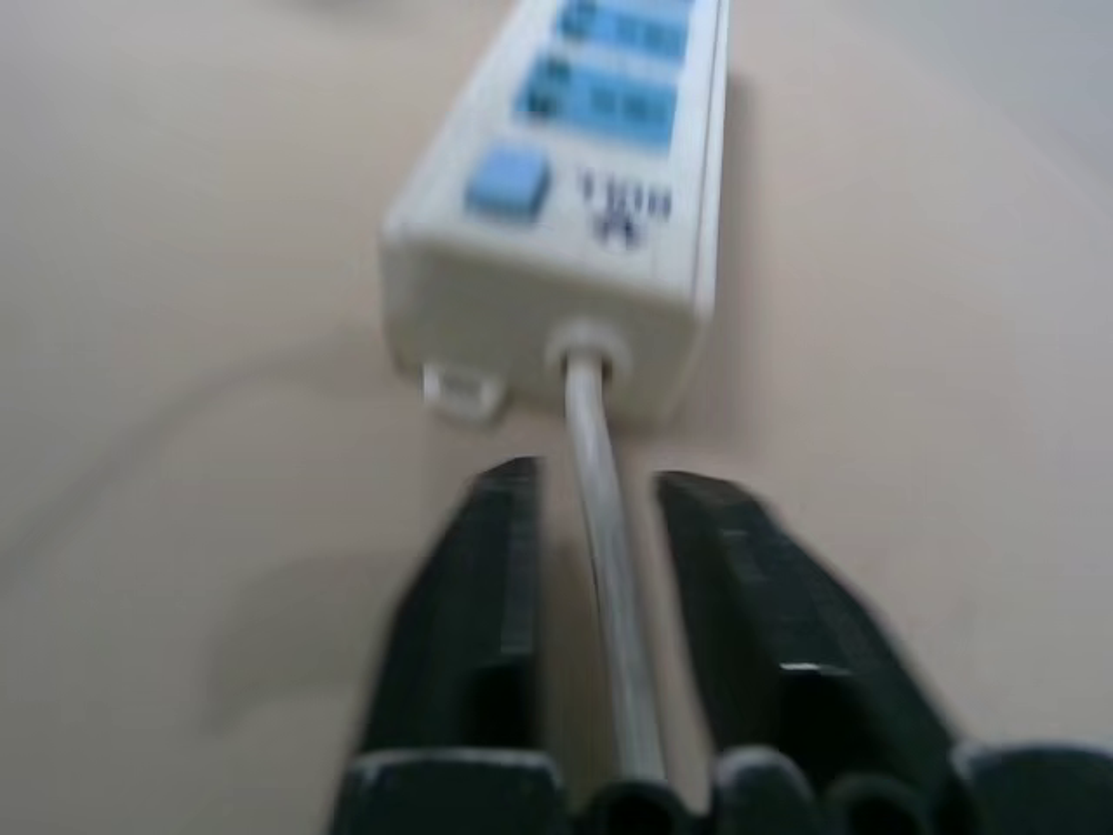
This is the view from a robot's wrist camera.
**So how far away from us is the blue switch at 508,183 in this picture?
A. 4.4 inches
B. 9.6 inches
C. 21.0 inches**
A. 4.4 inches

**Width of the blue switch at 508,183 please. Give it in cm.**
1.3 centimetres

